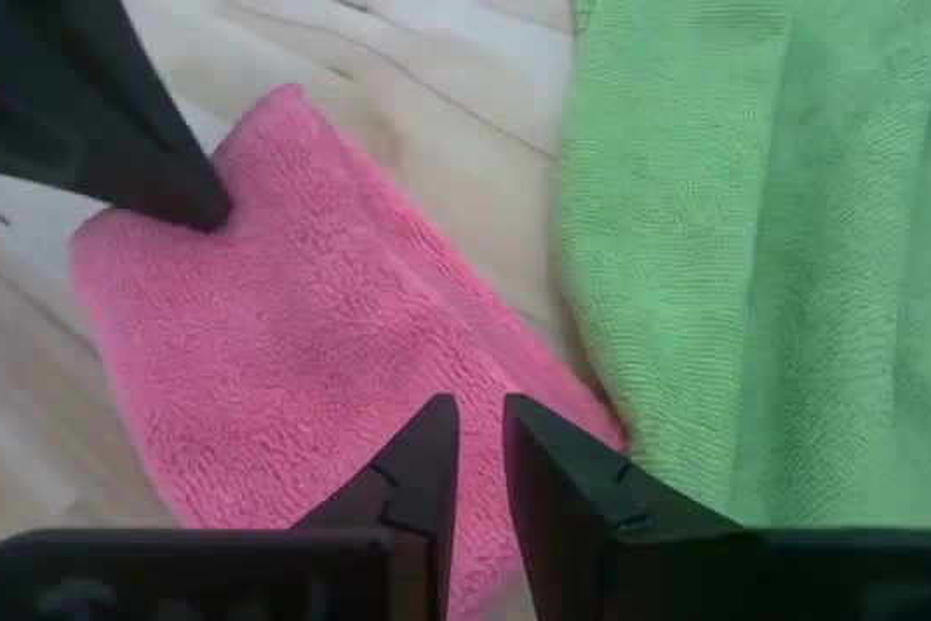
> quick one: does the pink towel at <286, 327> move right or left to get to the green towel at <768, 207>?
right
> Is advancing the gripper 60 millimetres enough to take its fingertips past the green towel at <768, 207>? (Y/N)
N
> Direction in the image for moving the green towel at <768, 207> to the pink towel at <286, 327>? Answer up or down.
down
